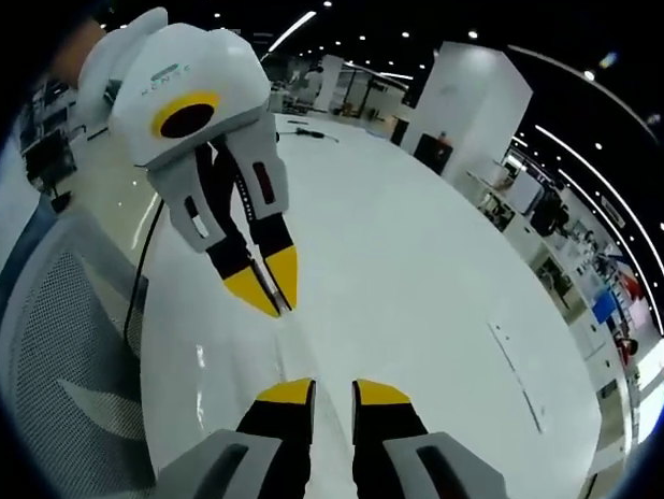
Query: How far from the camera would you say pixel (292, 326) is?
A: 0.124 m
B: 0.266 m
C: 0.573 m
D: 1.233 m
Result: B
Query: How far from the camera would you say pixel (447, 262) is?
A: 0.290 m
B: 0.482 m
Result: B
Query: How far from the camera would you say pixel (445, 95) is?
A: 2.062 m
B: 3.613 m
Result: A
Query: How far from the camera would you say pixel (504, 139) is?
A: 2.927 m
B: 1.899 m
C: 4.511 m
D: 1.232 m
Result: B
Query: How far from the camera would you say pixel (387, 331) is?
A: 0.535 m
B: 0.297 m
Result: B
Query: How far from the camera would you say pixel (352, 304) is?
A: 0.501 m
B: 0.318 m
C: 0.128 m
D: 0.202 m
Result: B
